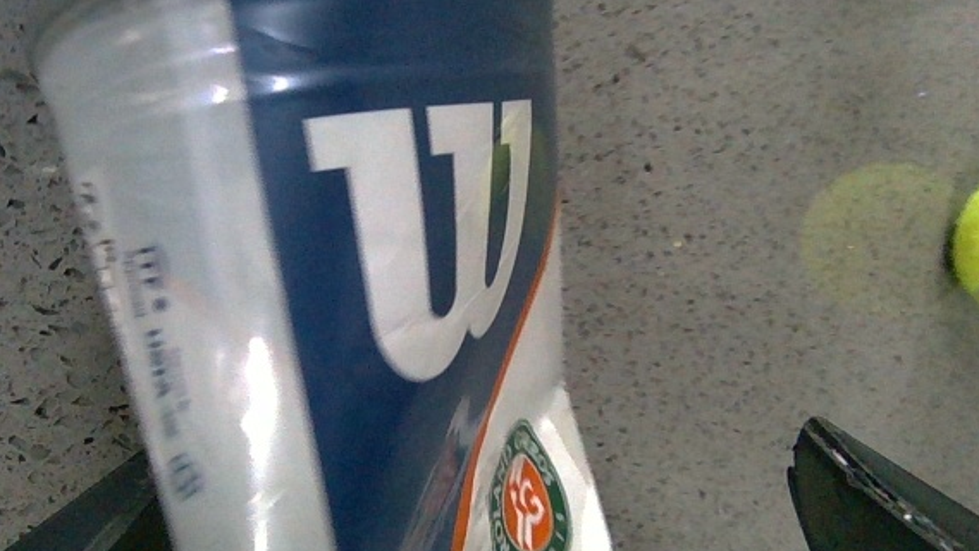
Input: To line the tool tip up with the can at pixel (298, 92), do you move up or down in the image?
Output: That's a move up.
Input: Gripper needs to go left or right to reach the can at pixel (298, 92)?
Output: Left, I think.
